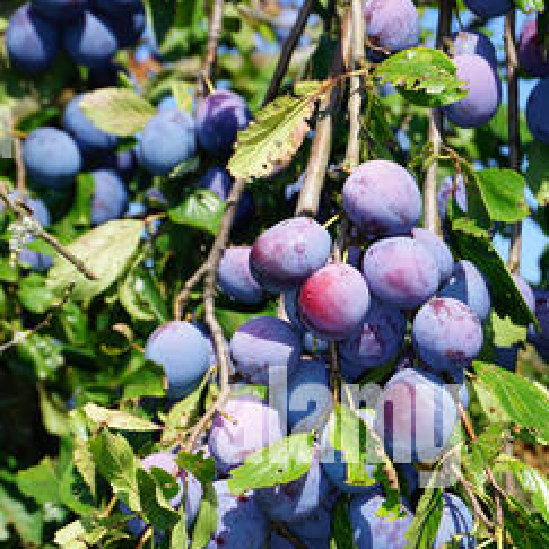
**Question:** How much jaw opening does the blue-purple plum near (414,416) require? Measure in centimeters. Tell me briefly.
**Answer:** About 3.3 cm.

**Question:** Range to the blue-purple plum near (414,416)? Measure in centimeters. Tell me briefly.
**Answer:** About 59.3 cm from the camera.

